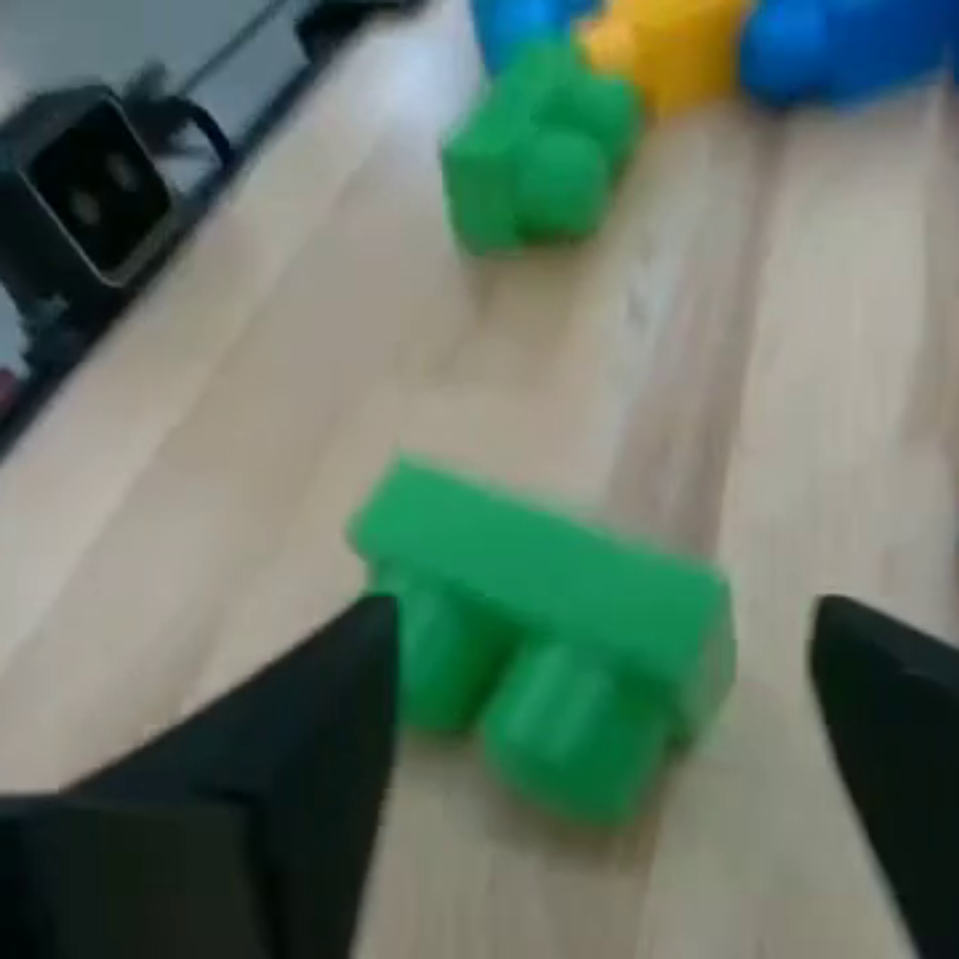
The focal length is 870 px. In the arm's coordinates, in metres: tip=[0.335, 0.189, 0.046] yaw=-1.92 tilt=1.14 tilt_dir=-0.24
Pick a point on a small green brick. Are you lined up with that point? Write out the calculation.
Small green brick: pixel (542, 627)
Going straight down, the gripper lands at: (646, 739)
Offset right in the picture ~ -0.013 m
Offset up in the picture ~ 0.015 m
Picture right, in the arm's axes = (cos(yaw), sin(yaw)) = (cos(-1.92), sin(-1.92)) = (-0.342, -0.940)
Picture up, in the arm's axes = (-sin(yaw), cos(yaw)) = (0.940, -0.342)
Move = offset right * picture right + offset up * picture up = -0.013 * (-0.342, -0.940) + 0.015 * (0.940, -0.342) = (0.019, 0.007) m
New position = tip + move = (0.335, 0.189) + (0.019, 0.007) = (0.354, 0.196) m
Length of the move = sqrt(0.019**2 + 0.007**2) = 0.02025 m
Lined up (within 0.02 m)? 0.02025 >= 0.02, so no
